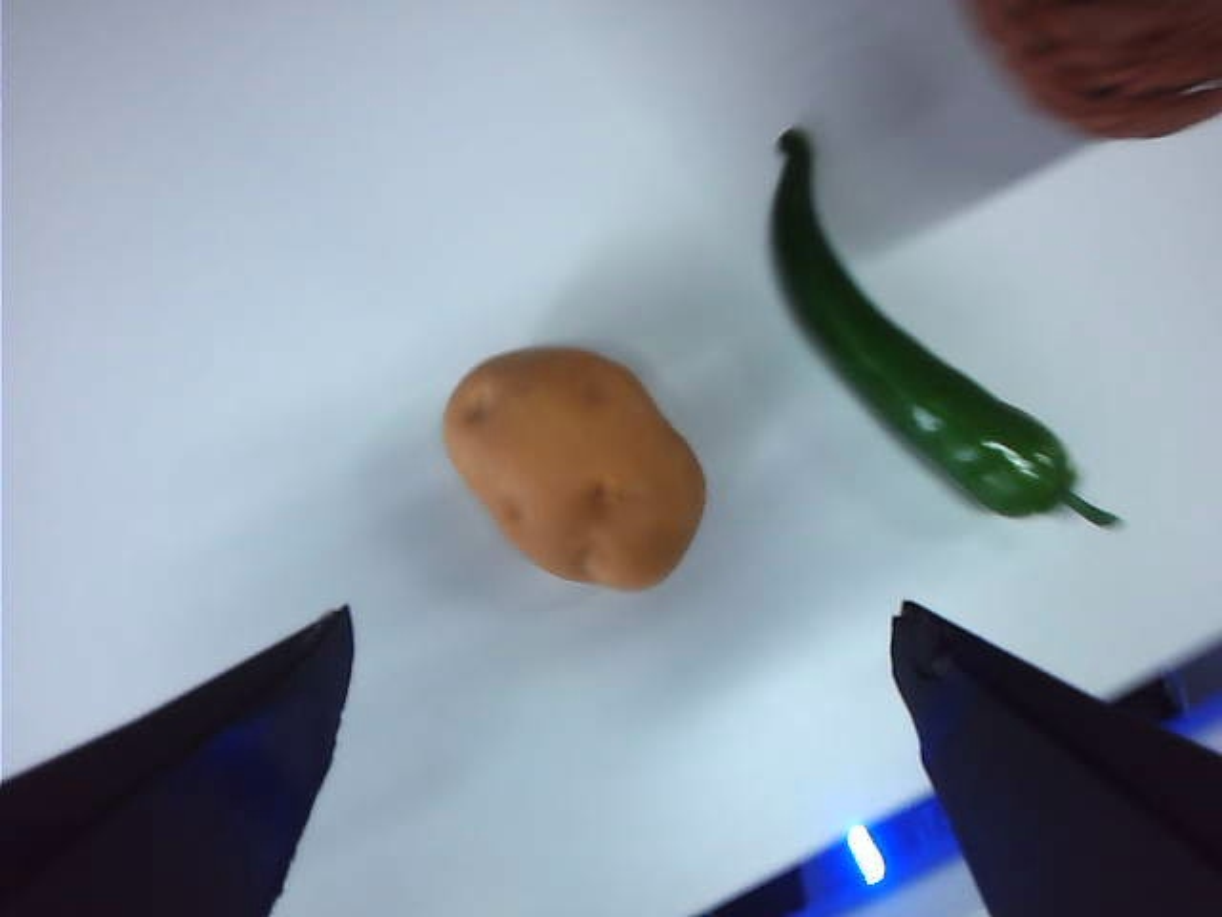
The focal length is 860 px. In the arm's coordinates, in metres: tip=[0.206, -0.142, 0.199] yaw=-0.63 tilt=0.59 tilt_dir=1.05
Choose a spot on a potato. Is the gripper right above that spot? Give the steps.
Potato: pixel (575, 465)
Where the gripper would land: (661, 648)
Error right in the picture ~ -0.022 m
Error up in the picture ~ 0.052 m
Picture right, in the arm's axes = (cos(yaw), sin(yaw)) = (cos(-0.63), sin(-0.63)) = (0.808, -0.589)
Picture up, in the arm's axes = (-sin(yaw), cos(yaw)) = (0.589, 0.808)
Move = error right * picture right + error up * picture up = -0.022 * (0.808, -0.589) + 0.052 * (0.589, 0.808) = (0.013, 0.055) m
New position = tip + move = (0.206, -0.142) + (0.013, 0.055) = (0.219, -0.087) m
Distance to move = sqrt(0.013**2 + 0.055**2) = 0.057 m
Lined up (within 0.02 m)? 0.057 >= 0.02, so no
